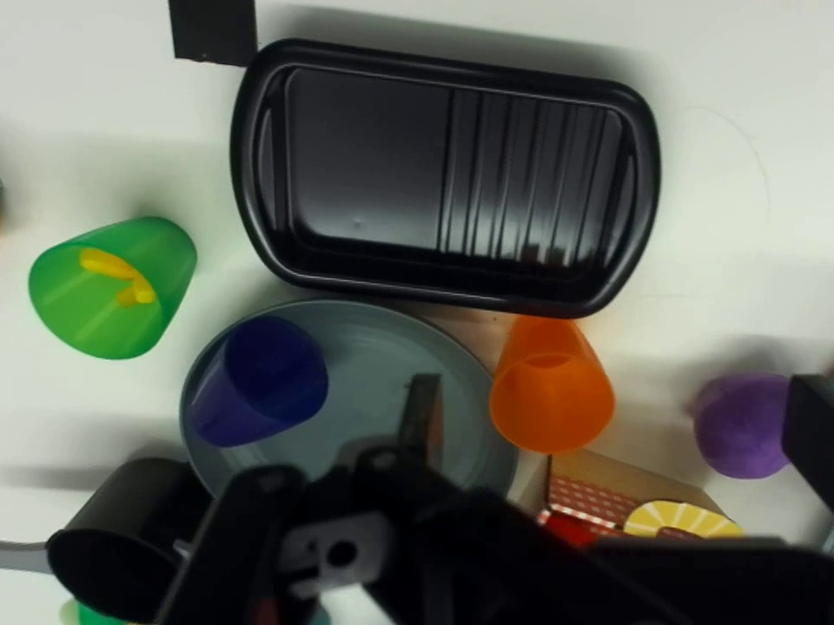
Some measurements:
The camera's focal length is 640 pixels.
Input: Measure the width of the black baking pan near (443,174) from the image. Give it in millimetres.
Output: Just about 149 millimetres.
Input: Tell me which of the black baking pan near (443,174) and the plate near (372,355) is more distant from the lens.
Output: The farther one is the plate.
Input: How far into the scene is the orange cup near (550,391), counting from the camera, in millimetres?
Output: 458 millimetres.
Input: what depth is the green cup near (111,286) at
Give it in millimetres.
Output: About 422 millimetres from the camera.
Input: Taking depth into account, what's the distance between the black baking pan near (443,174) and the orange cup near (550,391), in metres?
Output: I get 0.170 metres.
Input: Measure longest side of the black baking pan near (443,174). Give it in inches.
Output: My estimate is 10.1 inches.
